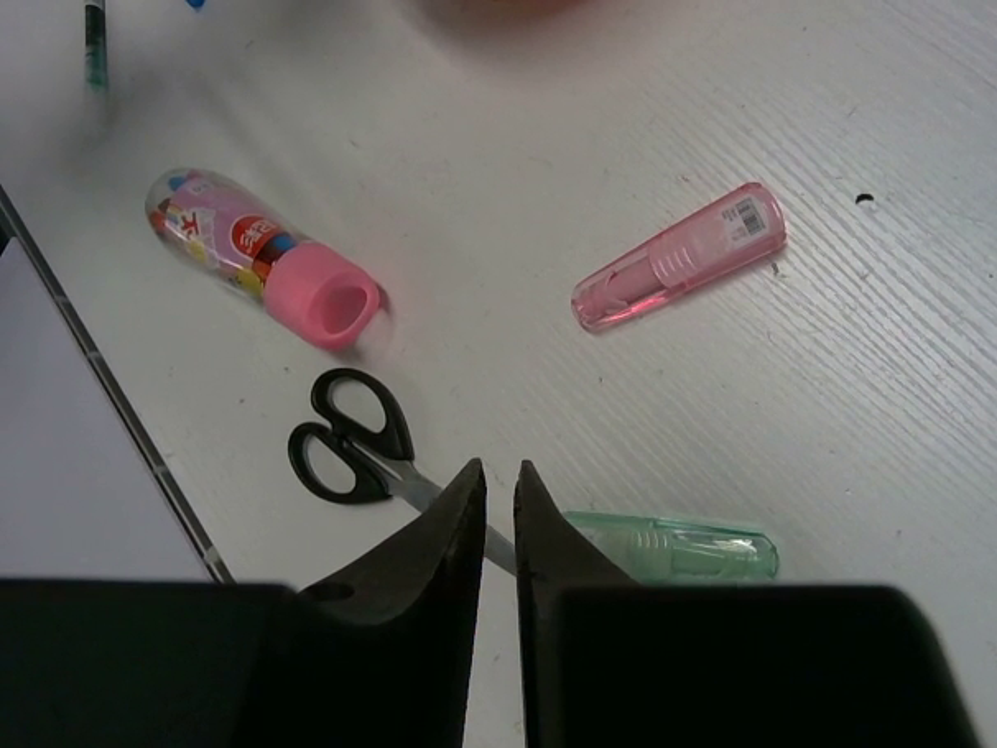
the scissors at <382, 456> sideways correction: left 6.2 cm
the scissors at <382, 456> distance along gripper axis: 9.0 cm
